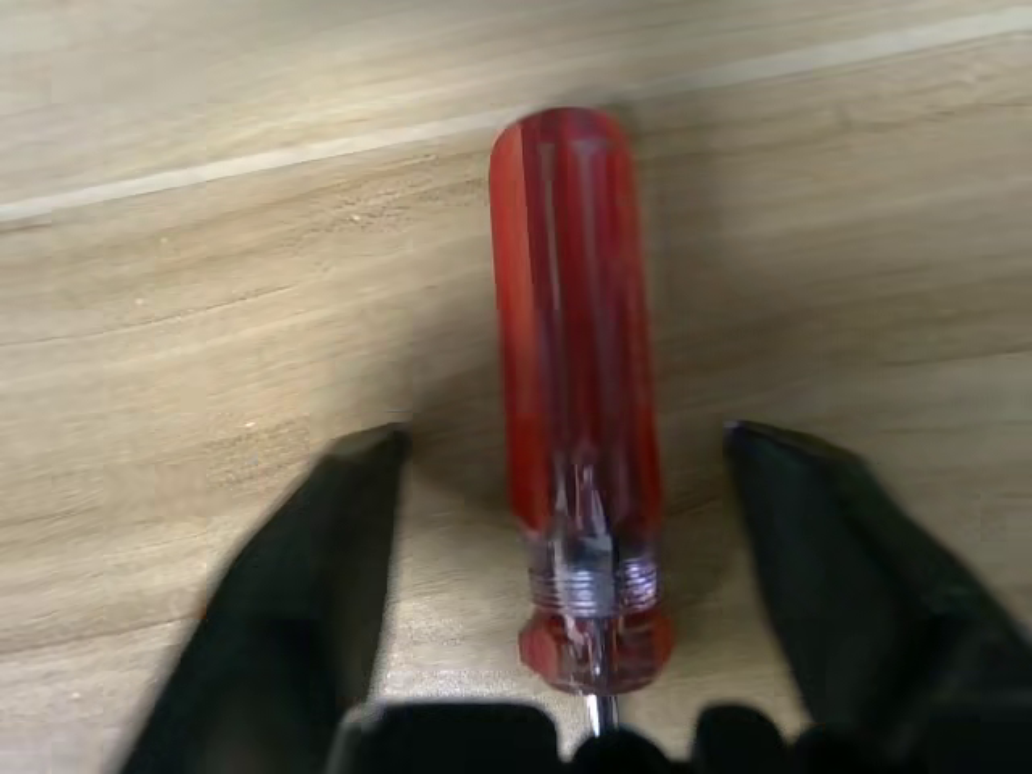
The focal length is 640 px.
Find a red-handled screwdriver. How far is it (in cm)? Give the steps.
Pixel: (578, 370)
Edge pixels: (507, 425), (653, 414)
Apparent size = √((653 - 507)² + (425 - 414)²) = 146 px
Actual size ≈ 2.2 cm
Depth = focal length × actual size / apparent size = 640 × 2.2 / 146 = 9.6 cm
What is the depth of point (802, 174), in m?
0.110
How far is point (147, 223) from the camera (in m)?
0.119
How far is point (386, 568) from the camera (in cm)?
9.0
